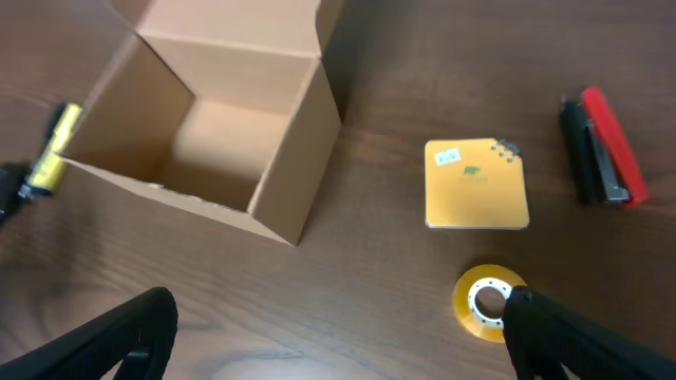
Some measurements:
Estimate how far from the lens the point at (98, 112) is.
29.7 cm
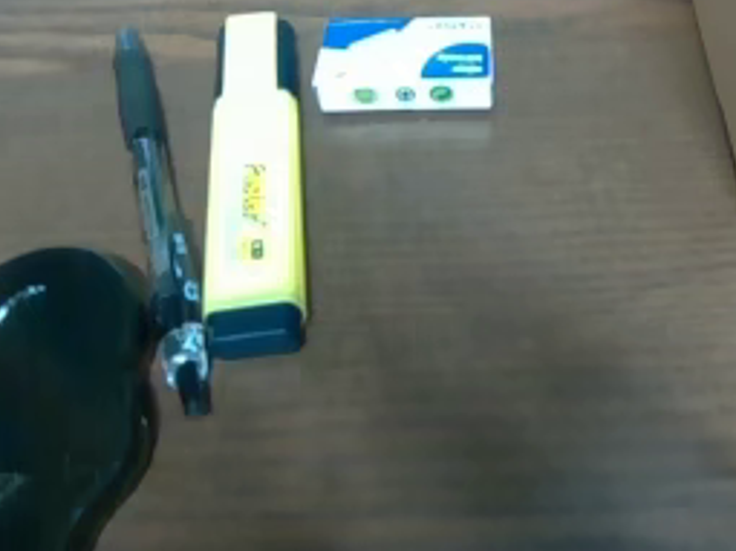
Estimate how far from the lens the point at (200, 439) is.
23.4 cm
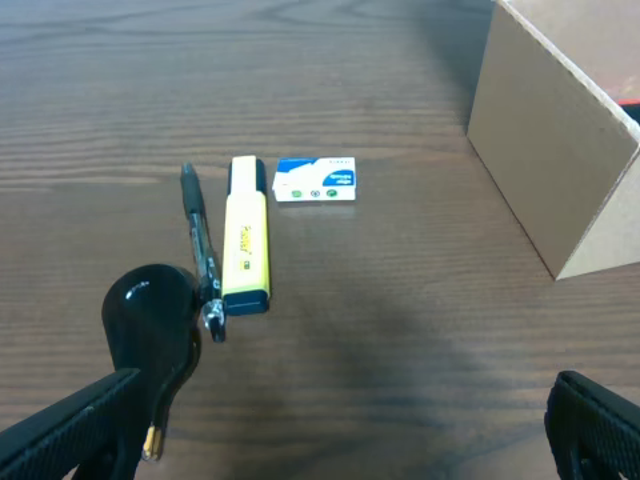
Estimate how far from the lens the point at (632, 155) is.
16.5 cm
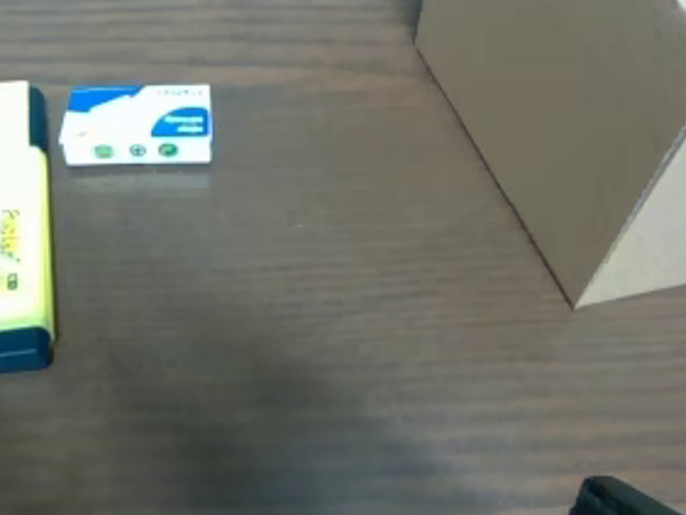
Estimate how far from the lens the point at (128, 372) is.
22.9 cm
